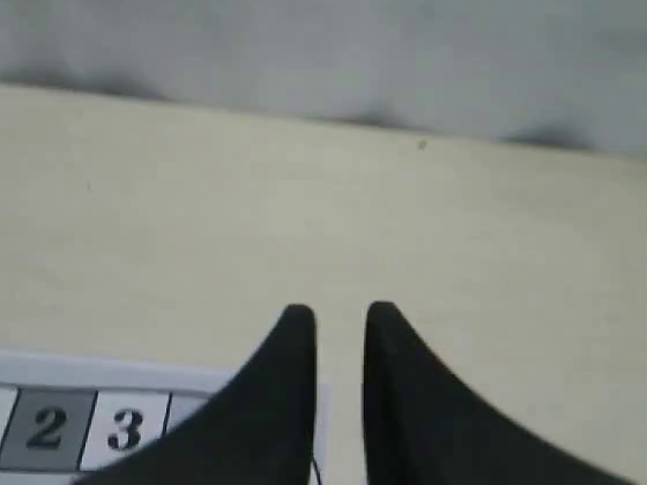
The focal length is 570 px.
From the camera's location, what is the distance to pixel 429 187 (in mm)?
486

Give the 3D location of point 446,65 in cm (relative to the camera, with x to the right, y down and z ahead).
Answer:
(9.9, -14.2, 45.1)

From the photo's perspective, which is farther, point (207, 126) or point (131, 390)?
point (207, 126)

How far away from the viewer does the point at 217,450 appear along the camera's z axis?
65 mm

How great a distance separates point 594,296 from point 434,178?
0.156 meters

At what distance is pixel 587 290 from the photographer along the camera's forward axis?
17.98 inches

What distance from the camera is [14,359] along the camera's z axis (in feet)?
1.226

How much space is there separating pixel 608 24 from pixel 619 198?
16.3cm

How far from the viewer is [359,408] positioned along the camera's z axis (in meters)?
0.387

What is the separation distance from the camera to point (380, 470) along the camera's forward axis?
3.90 inches

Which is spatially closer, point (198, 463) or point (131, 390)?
point (198, 463)

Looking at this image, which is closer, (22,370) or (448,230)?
(22,370)

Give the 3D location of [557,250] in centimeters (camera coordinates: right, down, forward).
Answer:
(19.2, 0.6, 47.2)

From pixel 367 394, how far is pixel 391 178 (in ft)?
1.262

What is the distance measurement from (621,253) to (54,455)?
1.454ft

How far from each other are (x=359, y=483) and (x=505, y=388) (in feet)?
0.403

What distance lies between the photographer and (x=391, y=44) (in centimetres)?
43.4

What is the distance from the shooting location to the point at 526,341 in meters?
0.428

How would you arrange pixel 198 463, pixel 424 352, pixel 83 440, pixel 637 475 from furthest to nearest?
pixel 637 475 → pixel 83 440 → pixel 424 352 → pixel 198 463

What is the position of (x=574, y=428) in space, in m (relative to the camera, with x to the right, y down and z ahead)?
(0.172, 0.127, 0.401)

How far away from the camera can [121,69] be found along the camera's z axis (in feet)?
1.532

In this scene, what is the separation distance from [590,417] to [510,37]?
0.919 ft

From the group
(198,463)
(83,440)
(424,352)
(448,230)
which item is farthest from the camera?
(448,230)
